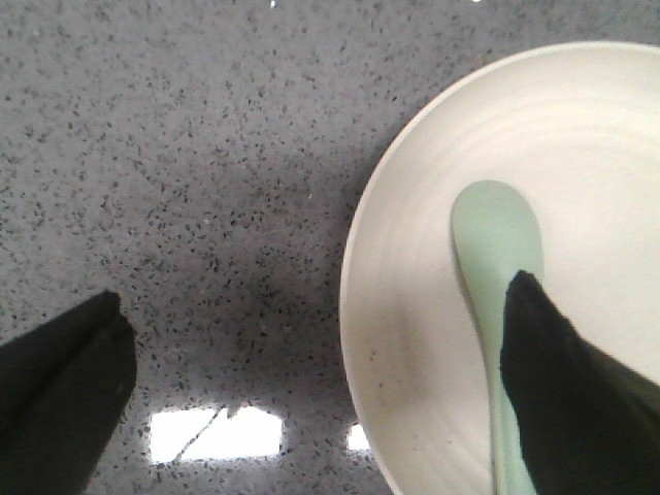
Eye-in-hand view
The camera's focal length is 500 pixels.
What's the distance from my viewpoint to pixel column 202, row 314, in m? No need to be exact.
It's 0.21 metres away.

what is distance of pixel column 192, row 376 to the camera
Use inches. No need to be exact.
About 8 inches from the camera.

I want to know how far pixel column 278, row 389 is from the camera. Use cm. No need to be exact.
Close to 21 centimetres.

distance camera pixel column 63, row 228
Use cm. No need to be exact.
Somewhere near 22 centimetres.

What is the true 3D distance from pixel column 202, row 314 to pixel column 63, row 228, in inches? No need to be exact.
About 3 inches, straight-line.

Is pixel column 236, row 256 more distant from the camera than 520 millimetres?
Nope

